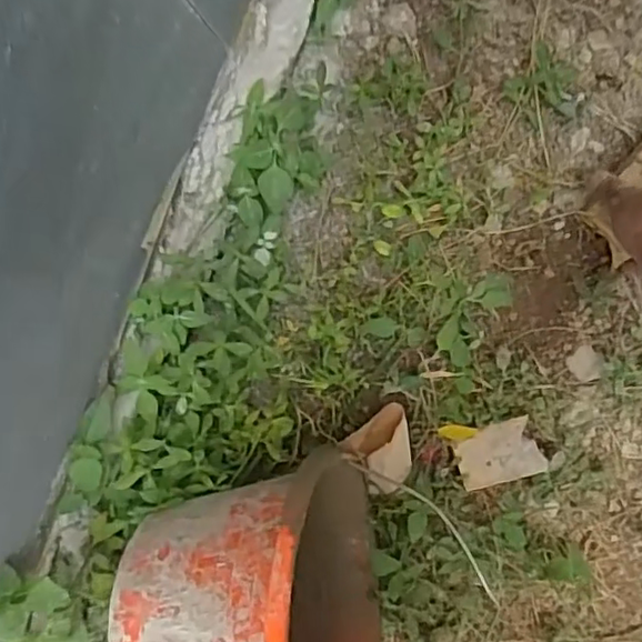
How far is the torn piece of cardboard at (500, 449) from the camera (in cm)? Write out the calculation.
Opposite edges: (457, 467), (537, 444)
Physical size ≈ 7.5 cm
Size in the image = √((537 − 457)² + (467 − 444)²) = 83 px
Focal length ≈ 650 px
Depth = focal length × physical size ÷ size in the image = 650 × 7.5 ÷ 83 = 58.7 cm
